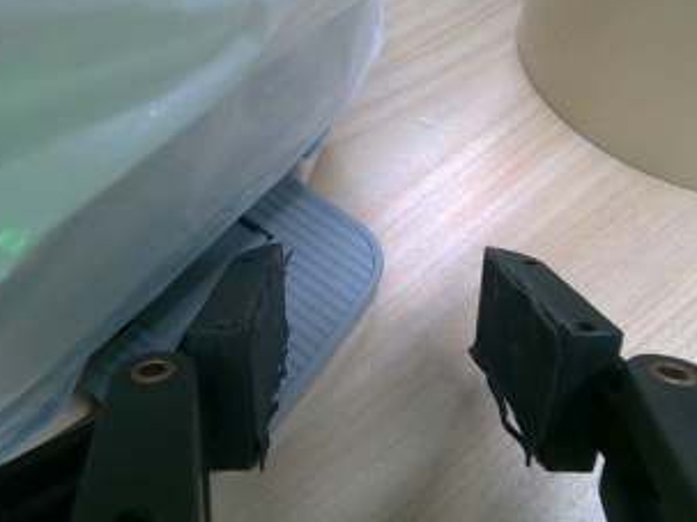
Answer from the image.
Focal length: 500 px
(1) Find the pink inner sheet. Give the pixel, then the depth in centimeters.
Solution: The camera can't see the pink inner sheet from here.
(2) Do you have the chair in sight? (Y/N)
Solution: N
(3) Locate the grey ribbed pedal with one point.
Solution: (325, 265)
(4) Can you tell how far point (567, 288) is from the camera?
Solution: The z-distance from the camera to point (567, 288) is 8.1 centimeters.
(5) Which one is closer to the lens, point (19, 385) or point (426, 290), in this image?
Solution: Looking at point (19, 385) and point (426, 290), the camera sits closer to point (19, 385).
